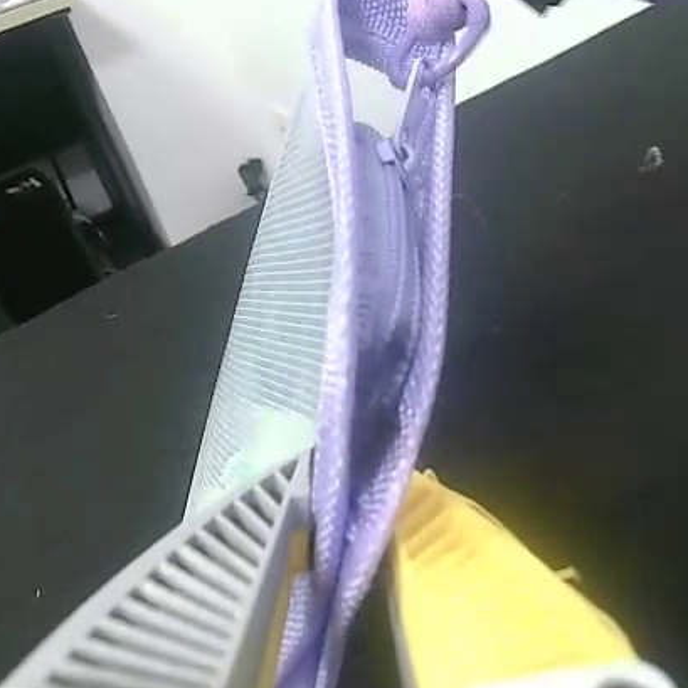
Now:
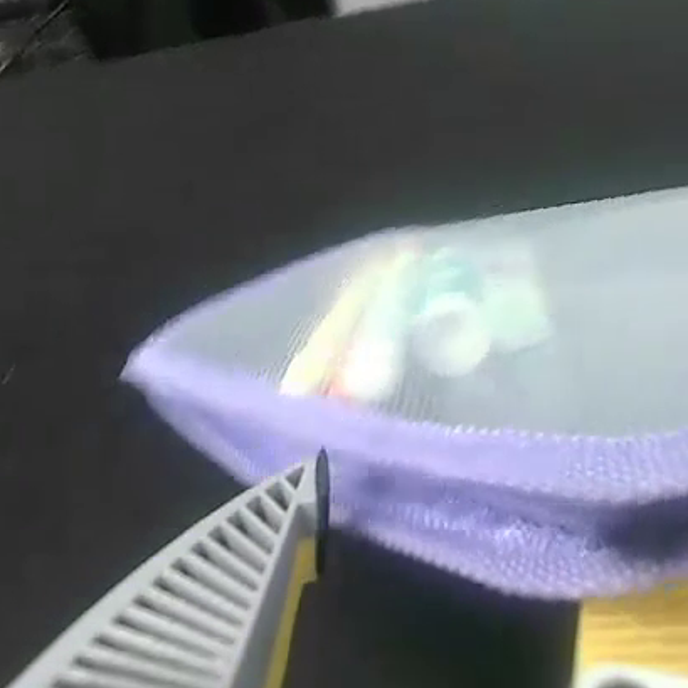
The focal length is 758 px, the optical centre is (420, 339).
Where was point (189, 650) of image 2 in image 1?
on the gripper
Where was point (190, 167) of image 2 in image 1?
[45, 460]
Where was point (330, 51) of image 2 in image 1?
[162, 314]
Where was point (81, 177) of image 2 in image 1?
out of view
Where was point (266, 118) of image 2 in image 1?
[112, 392]
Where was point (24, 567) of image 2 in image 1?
out of view
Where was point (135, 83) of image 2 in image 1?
out of view
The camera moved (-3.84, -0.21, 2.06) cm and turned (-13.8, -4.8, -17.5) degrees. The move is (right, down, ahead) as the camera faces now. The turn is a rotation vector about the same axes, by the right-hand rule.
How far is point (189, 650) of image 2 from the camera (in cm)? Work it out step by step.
Same point in image 1: it moves with the camera, so can't triangulate
Depth by eye ≈ 8.6 cm
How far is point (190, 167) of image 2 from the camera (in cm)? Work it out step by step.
Same point in image 1: (45, 460)
Lens distortion: small
Corrected for the turn = (45, 460) rotated by (13.8, 4.8, 17.5) degrees = (127, 172)
Shift in x = 127 − 190 = -63 px
Pixels from centre = 127 − 420 = -293 px
Depth = (focal length × move right − pixels from centre × move ahead) / shift = (758 × (-3.84) − (-293) × 2.06) / (-63) = (-2910.72 − (-603.58)) / (-63) = -2307.14 / (-63) = 36.6 cm
